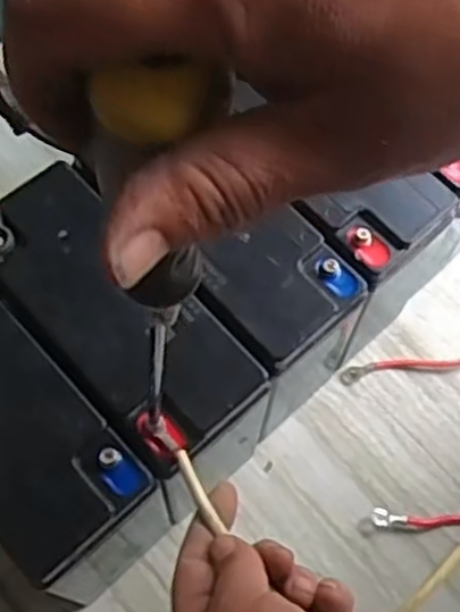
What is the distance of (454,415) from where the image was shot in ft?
1.993

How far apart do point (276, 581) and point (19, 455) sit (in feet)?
0.459

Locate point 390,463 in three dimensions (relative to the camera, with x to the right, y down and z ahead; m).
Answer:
(0.118, 0.115, 0.593)

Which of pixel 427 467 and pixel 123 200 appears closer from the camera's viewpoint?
pixel 123 200

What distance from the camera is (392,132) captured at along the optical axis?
167 mm

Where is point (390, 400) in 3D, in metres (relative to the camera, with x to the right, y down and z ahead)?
(0.121, 0.071, 0.609)

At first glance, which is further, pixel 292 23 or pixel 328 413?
pixel 328 413

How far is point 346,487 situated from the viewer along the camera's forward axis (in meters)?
0.586

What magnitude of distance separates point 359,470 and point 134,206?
45.7 centimetres

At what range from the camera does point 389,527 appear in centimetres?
57.4

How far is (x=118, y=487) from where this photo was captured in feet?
1.338

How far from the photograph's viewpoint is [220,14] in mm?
152

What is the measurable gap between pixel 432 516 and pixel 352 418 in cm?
8.8

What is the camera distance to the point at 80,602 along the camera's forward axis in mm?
550

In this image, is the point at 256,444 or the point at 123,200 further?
the point at 256,444

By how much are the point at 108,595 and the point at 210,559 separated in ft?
0.635

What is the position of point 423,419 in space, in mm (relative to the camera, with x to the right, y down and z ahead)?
(145, 85, 606)

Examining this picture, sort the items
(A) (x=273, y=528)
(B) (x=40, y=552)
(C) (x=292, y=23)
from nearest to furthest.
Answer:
(C) (x=292, y=23)
(B) (x=40, y=552)
(A) (x=273, y=528)

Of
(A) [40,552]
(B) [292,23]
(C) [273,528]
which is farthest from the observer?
(C) [273,528]

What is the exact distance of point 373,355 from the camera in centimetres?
61.8

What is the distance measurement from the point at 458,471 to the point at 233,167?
0.478 meters

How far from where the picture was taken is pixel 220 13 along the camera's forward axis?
15.2 cm

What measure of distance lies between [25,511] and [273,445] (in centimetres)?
23.6
